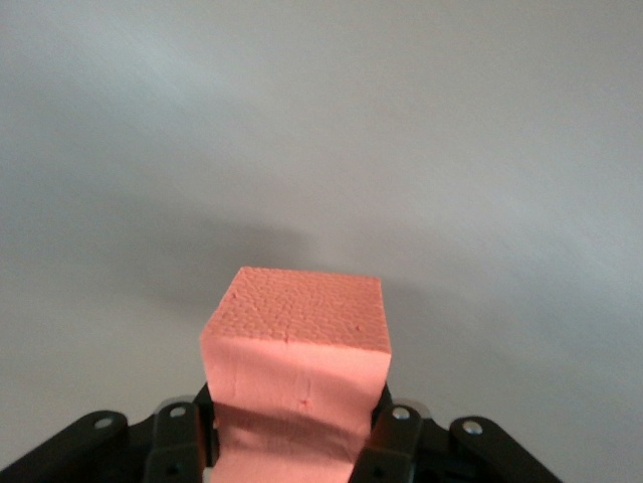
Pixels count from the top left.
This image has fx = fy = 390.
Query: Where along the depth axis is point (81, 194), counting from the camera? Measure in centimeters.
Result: 24.6 cm
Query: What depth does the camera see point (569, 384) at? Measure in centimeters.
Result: 24.6 cm
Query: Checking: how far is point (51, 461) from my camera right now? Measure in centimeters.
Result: 9.2 cm
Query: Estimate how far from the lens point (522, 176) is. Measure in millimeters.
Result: 226 mm
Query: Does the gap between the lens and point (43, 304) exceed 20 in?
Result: no
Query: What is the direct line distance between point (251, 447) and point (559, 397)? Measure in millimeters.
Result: 217 mm
